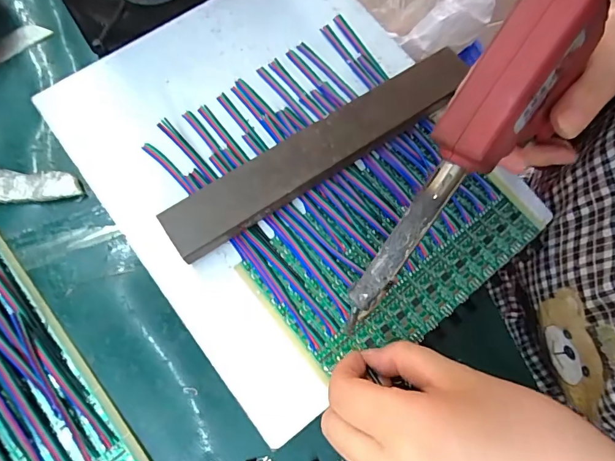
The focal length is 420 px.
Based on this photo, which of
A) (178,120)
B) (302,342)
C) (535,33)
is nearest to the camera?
(535,33)

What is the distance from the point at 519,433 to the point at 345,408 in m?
0.067

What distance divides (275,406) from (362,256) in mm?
97

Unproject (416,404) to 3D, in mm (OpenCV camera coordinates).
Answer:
(43, 69, 165)

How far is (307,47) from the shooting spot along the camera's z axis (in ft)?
0.930

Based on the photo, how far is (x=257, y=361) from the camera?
0.738 ft

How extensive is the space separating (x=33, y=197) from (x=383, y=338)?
0.783 feet

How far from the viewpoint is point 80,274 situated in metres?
0.261

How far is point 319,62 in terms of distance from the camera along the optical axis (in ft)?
0.923

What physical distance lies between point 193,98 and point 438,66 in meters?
0.155

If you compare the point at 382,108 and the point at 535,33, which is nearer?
the point at 535,33

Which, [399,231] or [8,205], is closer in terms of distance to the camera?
[399,231]

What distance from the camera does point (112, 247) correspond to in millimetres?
266

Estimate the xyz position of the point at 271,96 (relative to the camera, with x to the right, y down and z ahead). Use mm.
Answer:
(-23, -86, 269)

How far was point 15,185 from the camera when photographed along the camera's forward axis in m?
0.268

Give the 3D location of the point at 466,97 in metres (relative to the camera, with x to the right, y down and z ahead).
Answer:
(0.069, -0.058, 0.185)

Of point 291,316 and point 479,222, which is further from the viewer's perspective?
point 479,222

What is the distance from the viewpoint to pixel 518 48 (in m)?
0.176

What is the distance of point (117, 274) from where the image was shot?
263 millimetres

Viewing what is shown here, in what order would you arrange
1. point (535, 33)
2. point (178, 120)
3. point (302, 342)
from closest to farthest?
1. point (535, 33)
2. point (302, 342)
3. point (178, 120)

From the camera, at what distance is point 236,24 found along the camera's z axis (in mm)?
285

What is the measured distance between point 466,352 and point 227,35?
0.866ft
